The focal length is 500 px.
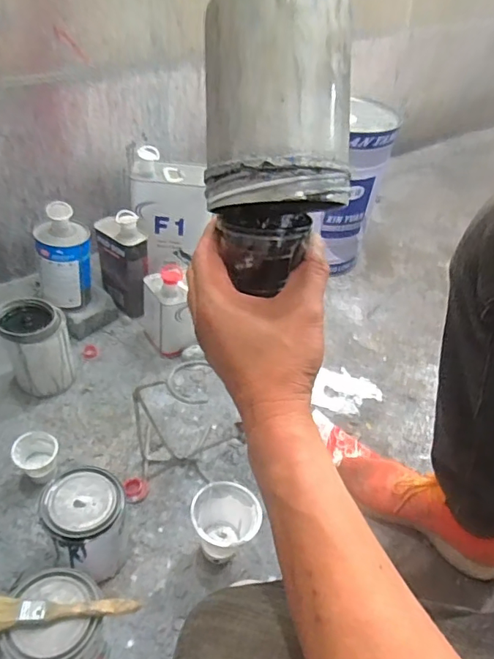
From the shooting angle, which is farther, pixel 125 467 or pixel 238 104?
pixel 125 467

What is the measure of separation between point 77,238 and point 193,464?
1.543ft

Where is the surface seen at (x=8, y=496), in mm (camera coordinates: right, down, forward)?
(-372, 261, 724)

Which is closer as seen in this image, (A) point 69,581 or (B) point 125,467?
(A) point 69,581

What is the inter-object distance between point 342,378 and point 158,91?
0.713 m

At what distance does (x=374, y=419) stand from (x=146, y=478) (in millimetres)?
452

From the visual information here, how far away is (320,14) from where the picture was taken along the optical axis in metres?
0.291

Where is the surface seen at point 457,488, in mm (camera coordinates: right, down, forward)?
(286, 221, 676)

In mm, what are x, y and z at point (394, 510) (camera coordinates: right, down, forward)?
(223, 280, 746)

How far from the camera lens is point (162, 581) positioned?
2.147 ft

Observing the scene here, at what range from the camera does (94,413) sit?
0.868 meters

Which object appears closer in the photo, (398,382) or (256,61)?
(256,61)

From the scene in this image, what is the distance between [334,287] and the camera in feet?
4.306

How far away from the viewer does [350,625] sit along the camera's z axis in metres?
0.236

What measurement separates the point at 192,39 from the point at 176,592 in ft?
3.586

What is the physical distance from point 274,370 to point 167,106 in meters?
0.987

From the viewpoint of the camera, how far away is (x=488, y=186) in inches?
72.51

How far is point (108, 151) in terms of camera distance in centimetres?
110.8

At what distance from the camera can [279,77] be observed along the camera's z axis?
28.9 centimetres

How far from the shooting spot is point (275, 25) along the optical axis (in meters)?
0.285

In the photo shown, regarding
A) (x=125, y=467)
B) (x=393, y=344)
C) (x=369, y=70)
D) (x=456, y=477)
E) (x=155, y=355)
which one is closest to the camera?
(x=456, y=477)

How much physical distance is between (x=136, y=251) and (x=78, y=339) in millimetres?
218

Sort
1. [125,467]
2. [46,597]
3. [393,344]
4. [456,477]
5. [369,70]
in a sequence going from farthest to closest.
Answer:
[369,70] > [393,344] > [125,467] > [456,477] > [46,597]
